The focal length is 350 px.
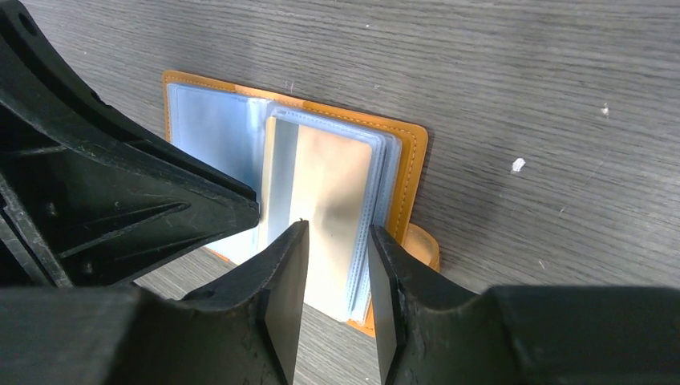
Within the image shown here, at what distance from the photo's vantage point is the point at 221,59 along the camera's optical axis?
0.180 metres

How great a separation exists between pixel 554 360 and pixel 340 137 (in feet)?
0.400

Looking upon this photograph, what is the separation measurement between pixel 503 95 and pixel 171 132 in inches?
7.02

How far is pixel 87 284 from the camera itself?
13.7 cm

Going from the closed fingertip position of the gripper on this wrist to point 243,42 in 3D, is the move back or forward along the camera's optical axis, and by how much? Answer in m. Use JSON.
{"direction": "forward", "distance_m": 0.021}

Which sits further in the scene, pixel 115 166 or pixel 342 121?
pixel 342 121

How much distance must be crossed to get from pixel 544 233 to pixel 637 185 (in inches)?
1.19

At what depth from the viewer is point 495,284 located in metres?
0.136

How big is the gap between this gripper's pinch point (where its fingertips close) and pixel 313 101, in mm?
60

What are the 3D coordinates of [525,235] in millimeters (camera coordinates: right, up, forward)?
(67, -15, 126)

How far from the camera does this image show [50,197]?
0.402 feet

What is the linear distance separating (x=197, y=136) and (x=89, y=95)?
6.1 centimetres

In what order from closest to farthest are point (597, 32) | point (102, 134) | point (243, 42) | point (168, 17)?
1. point (597, 32)
2. point (102, 134)
3. point (243, 42)
4. point (168, 17)

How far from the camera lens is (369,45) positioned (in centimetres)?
13.8

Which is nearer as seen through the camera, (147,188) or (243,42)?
(147,188)

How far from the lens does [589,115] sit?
4.26 inches

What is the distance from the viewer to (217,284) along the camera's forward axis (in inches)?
3.30

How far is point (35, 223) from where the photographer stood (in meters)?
0.114

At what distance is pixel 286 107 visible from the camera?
162 mm

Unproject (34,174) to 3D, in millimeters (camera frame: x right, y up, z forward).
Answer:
(-104, 7, 116)

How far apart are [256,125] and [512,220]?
0.122 meters

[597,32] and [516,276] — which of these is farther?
[516,276]

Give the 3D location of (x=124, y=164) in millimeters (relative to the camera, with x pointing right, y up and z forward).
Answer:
(-78, 10, 124)

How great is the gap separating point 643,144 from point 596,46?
0.107ft

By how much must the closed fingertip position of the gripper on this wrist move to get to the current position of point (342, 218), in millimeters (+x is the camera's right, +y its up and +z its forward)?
(3, 6, 5)

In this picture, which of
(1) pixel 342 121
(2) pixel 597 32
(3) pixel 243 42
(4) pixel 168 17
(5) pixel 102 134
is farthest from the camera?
(4) pixel 168 17

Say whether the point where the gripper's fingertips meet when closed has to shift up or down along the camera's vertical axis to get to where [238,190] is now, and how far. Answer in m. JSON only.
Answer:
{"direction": "up", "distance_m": 0.018}
